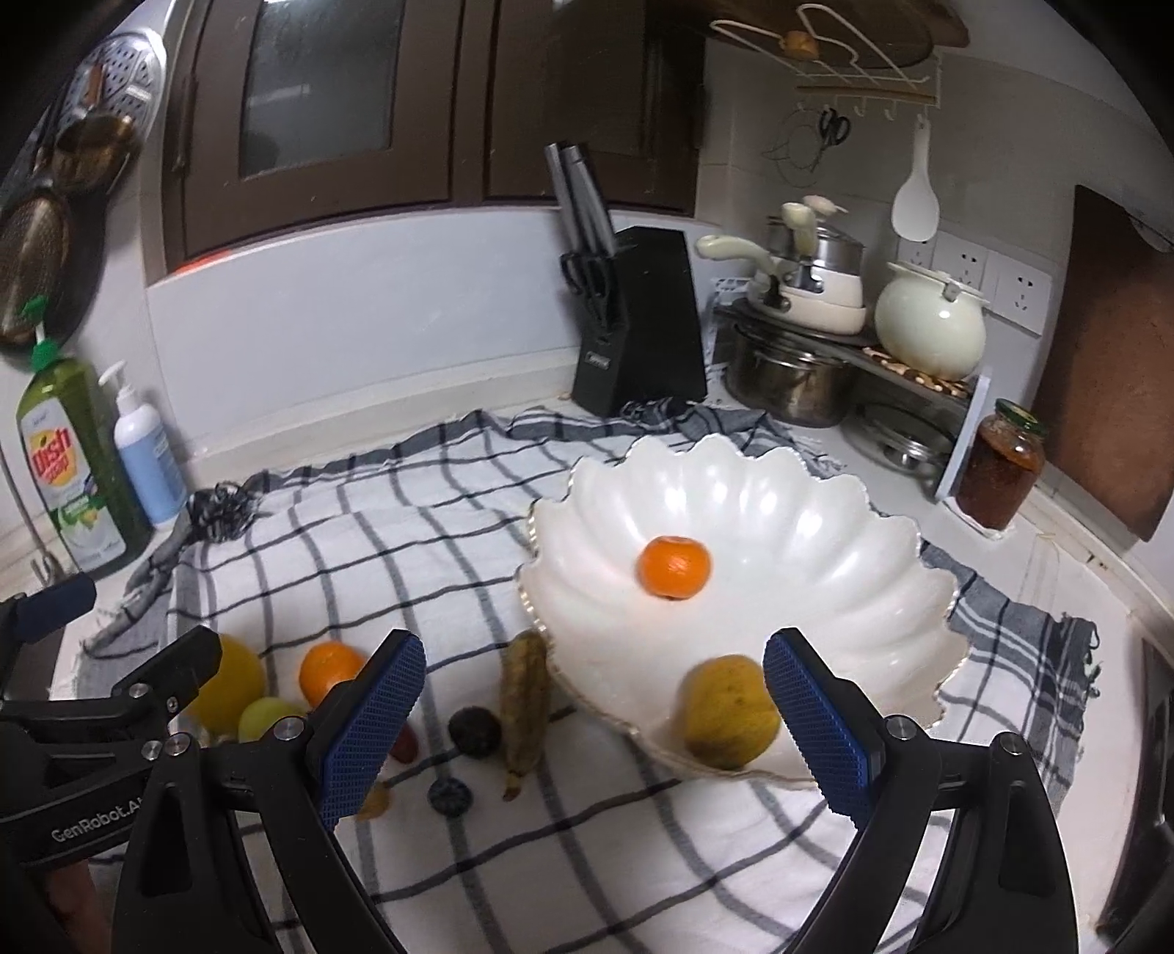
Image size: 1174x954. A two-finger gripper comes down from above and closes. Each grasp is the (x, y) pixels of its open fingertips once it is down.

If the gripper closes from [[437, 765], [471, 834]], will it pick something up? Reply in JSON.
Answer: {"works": true}

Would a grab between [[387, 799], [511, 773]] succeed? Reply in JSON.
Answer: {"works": false, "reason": "blocked"}

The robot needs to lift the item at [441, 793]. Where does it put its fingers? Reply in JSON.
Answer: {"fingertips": [[415, 793], [489, 801]]}

